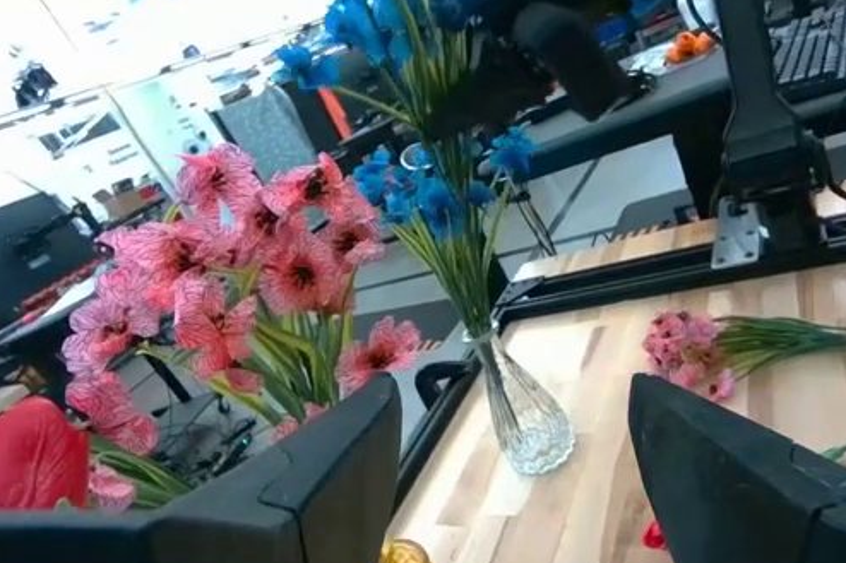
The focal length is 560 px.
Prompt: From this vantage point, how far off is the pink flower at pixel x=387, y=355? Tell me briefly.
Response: 208 mm or so.

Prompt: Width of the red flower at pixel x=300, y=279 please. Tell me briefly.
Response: The red flower at pixel x=300, y=279: about 28 mm.

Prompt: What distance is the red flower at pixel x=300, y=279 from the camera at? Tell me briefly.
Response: Approximately 199 mm.

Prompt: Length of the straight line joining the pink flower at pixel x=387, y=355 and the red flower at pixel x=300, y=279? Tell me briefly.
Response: Roughly 42 mm in a straight line.

